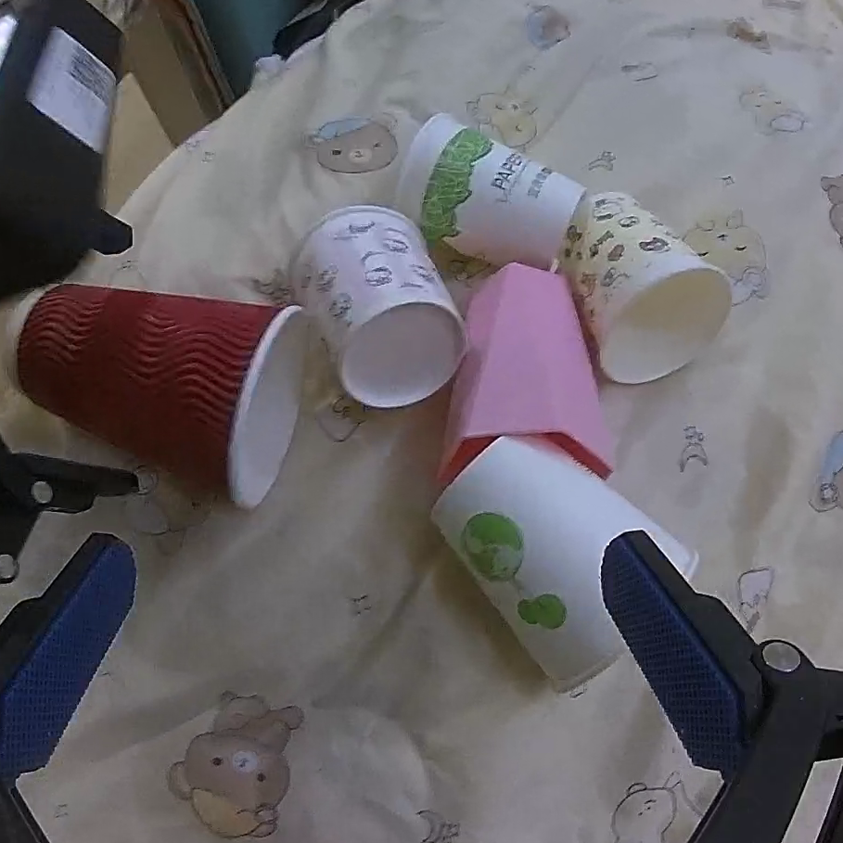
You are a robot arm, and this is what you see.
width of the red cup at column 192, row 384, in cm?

I'd say 6.9 cm.

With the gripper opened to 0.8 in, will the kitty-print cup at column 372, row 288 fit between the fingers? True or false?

False

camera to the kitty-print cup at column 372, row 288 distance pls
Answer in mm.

Maybe 221 mm.

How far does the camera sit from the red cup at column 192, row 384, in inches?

Depth: 7.9 in.

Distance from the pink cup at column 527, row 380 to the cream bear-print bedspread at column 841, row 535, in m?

Somewhere around 0.172 m.

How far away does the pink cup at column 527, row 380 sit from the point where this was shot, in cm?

The camera is 20.4 cm from the pink cup at column 527, row 380.

